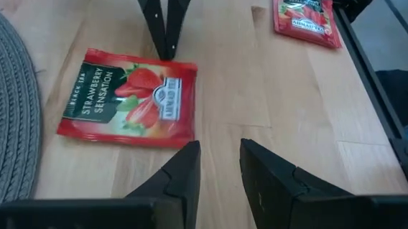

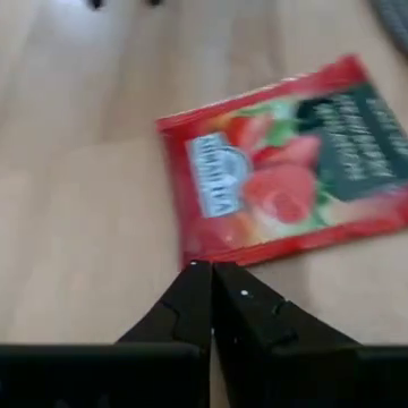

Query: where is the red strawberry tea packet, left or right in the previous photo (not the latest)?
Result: left
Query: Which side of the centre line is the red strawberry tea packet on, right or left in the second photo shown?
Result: right
